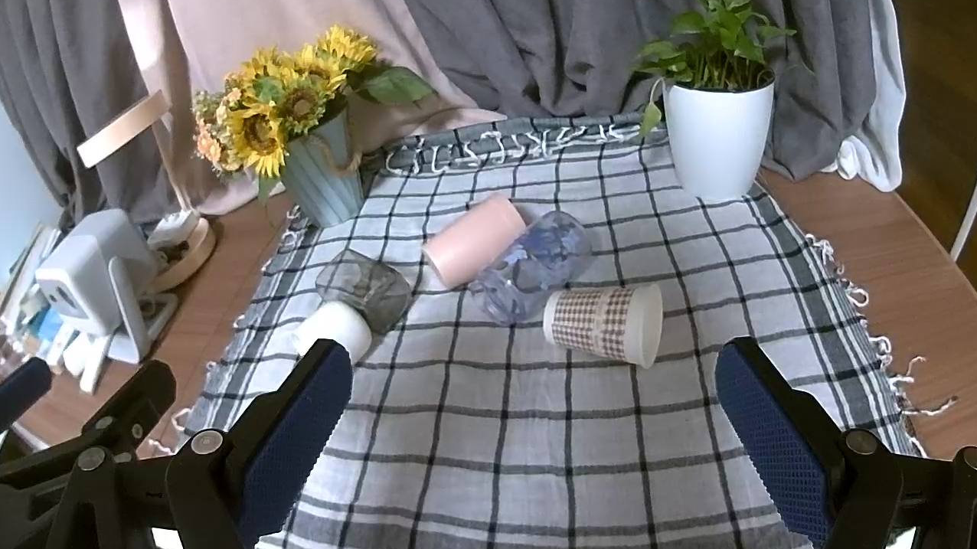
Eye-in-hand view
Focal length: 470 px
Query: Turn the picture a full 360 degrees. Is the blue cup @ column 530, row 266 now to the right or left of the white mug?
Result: right
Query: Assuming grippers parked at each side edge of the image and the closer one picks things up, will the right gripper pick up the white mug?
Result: no
